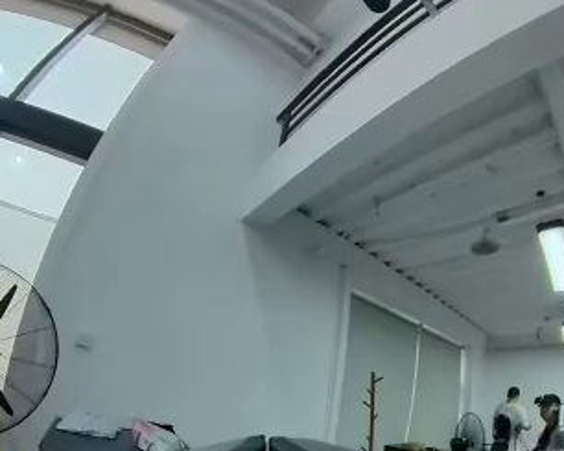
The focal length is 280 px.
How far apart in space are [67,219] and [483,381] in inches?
262.79

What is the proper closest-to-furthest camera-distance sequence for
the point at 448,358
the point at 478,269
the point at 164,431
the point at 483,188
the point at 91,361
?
the point at 164,431, the point at 91,361, the point at 483,188, the point at 478,269, the point at 448,358

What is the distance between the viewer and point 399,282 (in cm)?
333.9

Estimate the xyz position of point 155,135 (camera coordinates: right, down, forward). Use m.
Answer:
(-1.013, -0.774, 2.191)

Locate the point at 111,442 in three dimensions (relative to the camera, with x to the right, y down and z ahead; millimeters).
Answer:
(-720, 871, 803)

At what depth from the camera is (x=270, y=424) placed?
71.56 inches

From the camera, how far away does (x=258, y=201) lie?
2.149 metres

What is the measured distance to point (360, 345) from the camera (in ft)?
9.086

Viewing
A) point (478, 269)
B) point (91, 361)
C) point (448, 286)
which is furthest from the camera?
point (448, 286)

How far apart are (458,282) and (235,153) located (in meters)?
3.016

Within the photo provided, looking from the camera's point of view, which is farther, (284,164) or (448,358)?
(448,358)

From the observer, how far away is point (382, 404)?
8.887ft

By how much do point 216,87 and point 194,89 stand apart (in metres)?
0.255

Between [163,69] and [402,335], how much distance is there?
13.203 ft

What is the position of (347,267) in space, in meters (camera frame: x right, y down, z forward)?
(0.689, 0.430, 2.866)

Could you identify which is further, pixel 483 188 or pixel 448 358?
pixel 448 358

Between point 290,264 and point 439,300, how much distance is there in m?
2.746

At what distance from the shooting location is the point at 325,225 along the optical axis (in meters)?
2.853

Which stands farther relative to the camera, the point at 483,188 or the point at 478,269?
the point at 478,269

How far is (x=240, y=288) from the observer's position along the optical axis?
6.939 feet

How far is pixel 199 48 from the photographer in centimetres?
286.7

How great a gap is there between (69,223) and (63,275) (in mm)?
351

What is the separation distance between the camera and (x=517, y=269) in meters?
2.589
